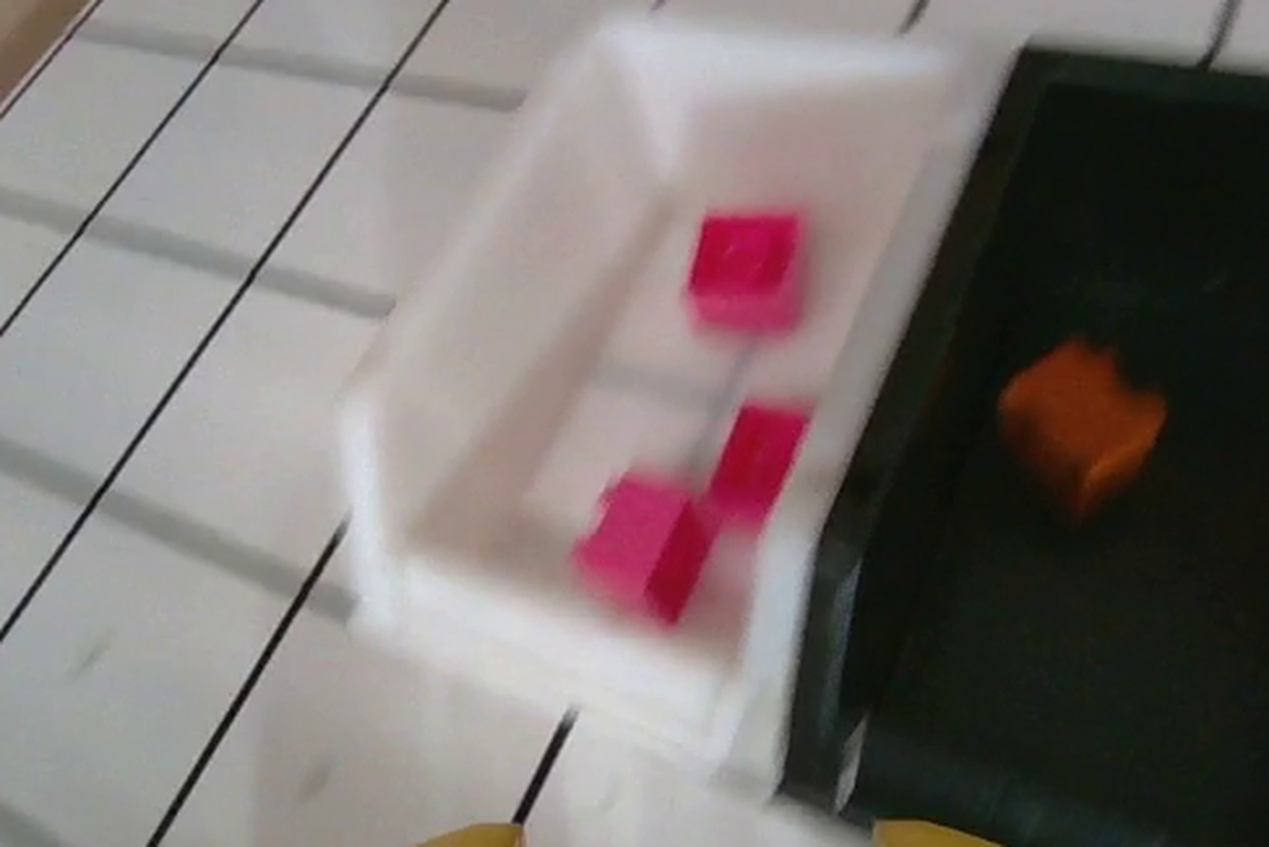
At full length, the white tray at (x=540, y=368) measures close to 7.1 in.
